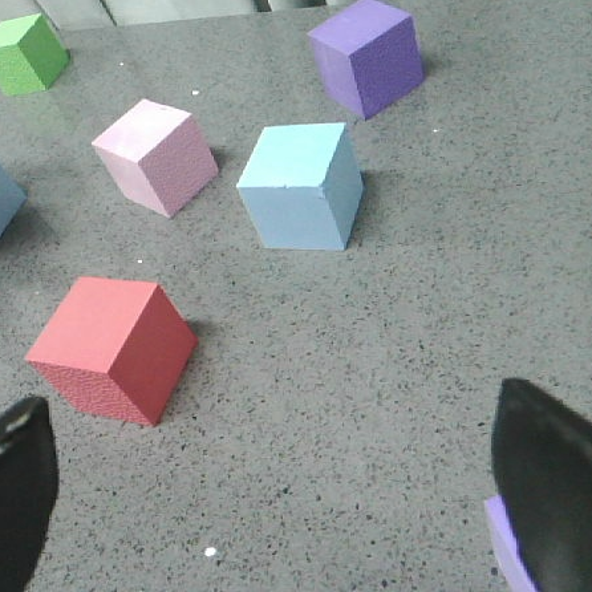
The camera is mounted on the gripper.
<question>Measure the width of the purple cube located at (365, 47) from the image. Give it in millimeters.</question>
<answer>81 mm</answer>
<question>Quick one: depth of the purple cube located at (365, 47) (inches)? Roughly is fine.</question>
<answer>19 in</answer>
